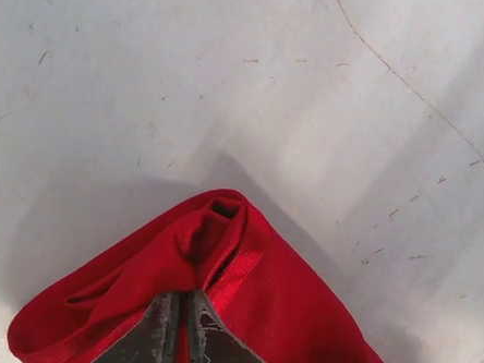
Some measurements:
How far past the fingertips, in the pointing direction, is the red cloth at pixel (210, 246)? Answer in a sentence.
The fingertips would draw even with the red cloth at pixel (210, 246) after a forward move of 0.4 in.
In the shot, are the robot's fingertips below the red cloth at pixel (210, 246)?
Yes.
